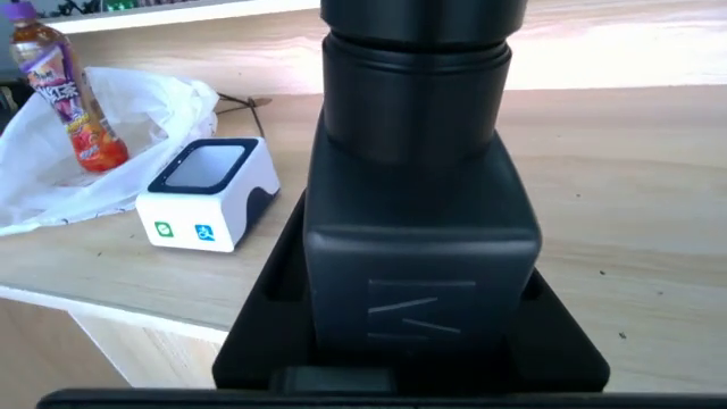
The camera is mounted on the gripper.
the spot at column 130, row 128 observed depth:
62 centimetres
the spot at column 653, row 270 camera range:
28 centimetres
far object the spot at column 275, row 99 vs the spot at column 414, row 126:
the spot at column 275, row 99
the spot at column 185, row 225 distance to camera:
35 centimetres
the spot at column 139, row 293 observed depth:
34 centimetres
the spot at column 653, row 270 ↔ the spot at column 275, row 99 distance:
64 centimetres
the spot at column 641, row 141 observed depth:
42 centimetres
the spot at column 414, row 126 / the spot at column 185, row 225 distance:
34 centimetres
